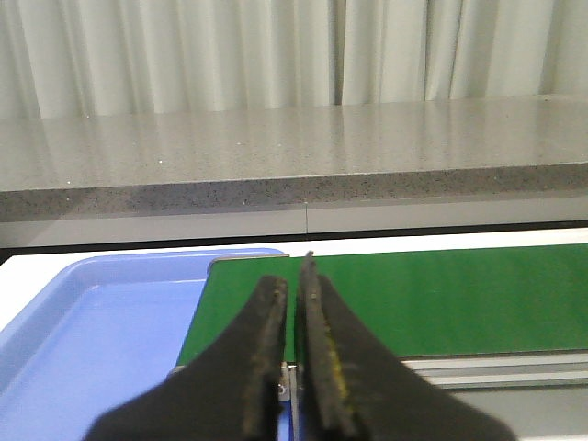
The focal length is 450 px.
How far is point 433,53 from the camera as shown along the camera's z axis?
114.1cm

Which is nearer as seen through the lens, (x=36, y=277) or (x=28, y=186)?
(x=36, y=277)

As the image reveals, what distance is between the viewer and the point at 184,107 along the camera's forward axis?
1178 millimetres

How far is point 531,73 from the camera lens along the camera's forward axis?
3.786 feet

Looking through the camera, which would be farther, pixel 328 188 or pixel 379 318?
pixel 328 188

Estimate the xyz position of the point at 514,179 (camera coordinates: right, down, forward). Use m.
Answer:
(0.291, -0.027, 0.599)

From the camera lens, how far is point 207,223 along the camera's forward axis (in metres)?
0.635

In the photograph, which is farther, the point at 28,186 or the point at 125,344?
the point at 28,186

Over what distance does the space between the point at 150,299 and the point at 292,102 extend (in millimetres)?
788

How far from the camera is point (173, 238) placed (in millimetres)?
645

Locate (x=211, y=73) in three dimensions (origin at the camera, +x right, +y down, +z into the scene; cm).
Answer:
(-21.1, -32.3, 115.0)

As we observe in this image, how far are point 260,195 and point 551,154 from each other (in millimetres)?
408

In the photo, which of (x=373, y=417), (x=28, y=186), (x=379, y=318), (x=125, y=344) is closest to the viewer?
(x=373, y=417)

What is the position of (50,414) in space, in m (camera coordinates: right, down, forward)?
(-0.192, 0.168, 0.356)

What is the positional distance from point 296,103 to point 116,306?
0.804 m

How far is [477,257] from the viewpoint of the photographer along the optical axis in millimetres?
419

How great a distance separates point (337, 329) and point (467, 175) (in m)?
0.559

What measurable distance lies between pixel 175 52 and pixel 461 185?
2.669ft

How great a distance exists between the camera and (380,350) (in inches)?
3.14

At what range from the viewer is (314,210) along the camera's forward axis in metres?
0.626

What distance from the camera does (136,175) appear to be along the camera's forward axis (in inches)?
25.46

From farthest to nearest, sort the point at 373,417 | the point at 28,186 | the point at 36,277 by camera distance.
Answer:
the point at 28,186, the point at 36,277, the point at 373,417

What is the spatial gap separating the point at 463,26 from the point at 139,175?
88.8 centimetres
